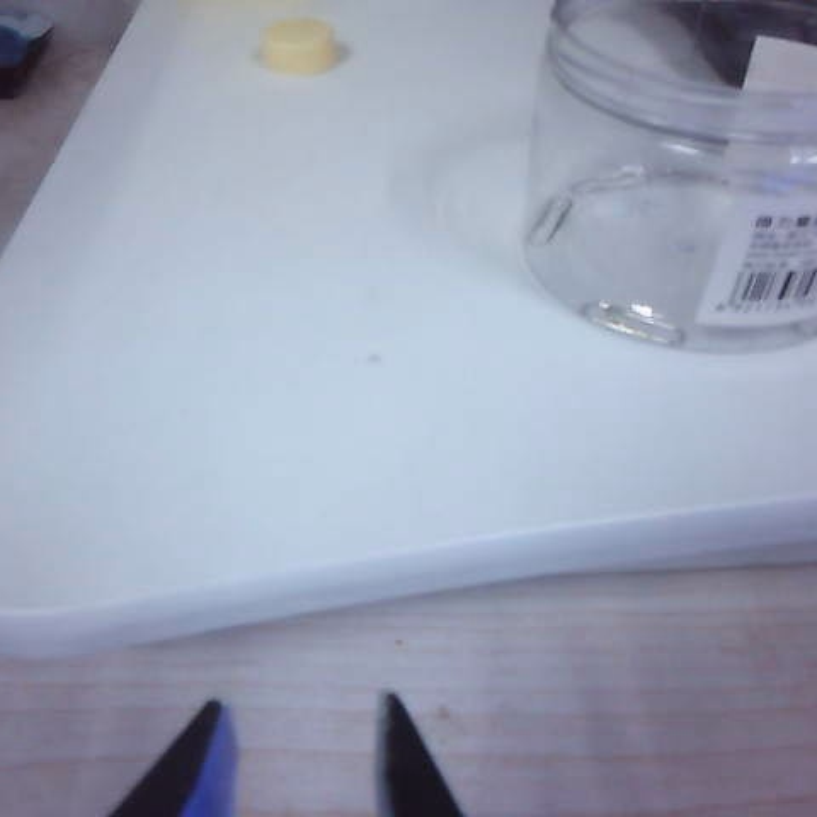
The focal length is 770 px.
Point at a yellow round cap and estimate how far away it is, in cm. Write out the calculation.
Position in the image: (297, 46)
Endpoints: (262, 46), (336, 46)
Size in pixels = 336 - 262 = 74 px
Real size ≈ 3.2 cm
Depth = focal length * real size / size in pixels = 770 * 3.2 / 74 = 33.3 cm
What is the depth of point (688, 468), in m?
0.176
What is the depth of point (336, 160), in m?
0.281
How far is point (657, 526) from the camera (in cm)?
17.0
